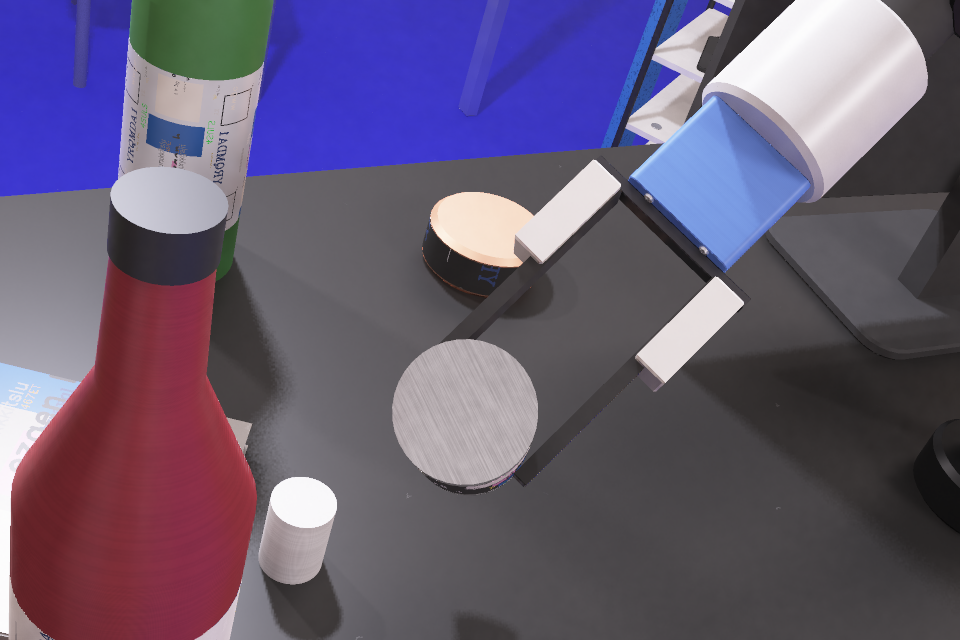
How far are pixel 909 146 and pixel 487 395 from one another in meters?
0.526

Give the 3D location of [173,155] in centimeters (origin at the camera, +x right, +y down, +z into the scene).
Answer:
(-17.6, -9.5, 68.2)

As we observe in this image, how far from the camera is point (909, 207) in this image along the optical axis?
1.088m

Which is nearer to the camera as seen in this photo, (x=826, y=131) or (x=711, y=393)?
(x=826, y=131)

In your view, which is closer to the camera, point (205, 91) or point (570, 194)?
point (570, 194)

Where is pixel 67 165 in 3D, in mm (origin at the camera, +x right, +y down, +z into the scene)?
(-819, -307, 2356)

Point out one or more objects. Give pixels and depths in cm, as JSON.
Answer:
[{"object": "can", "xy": [474, 240], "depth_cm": 80.7}]

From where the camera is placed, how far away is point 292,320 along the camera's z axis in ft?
2.461

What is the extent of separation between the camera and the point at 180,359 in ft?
1.083

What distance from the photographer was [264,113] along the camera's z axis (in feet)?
8.828

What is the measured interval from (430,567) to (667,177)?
0.243 m

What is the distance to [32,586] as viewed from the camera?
1.200ft

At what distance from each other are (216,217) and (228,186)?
415 millimetres

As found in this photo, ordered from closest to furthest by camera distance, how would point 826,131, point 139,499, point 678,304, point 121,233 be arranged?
point 121,233 → point 139,499 → point 826,131 → point 678,304

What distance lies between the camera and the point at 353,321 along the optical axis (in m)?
0.764

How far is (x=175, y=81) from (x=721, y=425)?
0.403m

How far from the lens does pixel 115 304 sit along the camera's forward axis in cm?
31.9

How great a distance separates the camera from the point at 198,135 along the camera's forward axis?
67.6 centimetres
